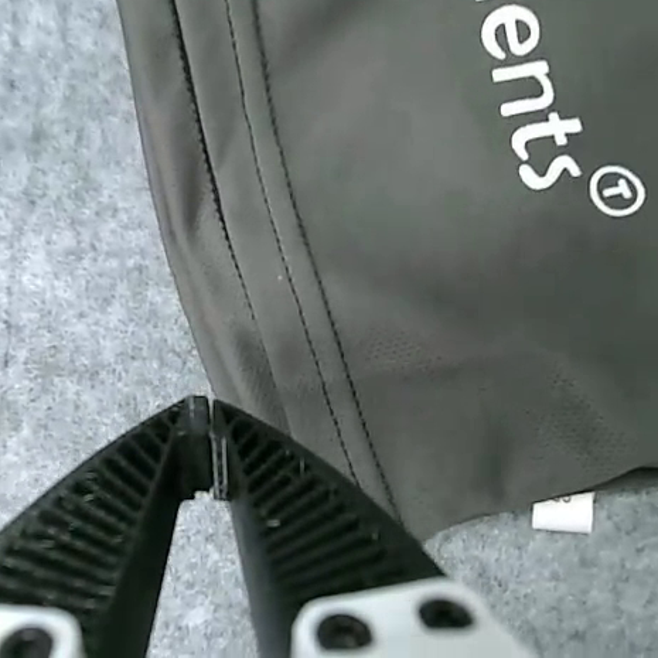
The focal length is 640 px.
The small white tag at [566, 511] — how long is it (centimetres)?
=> 1.4
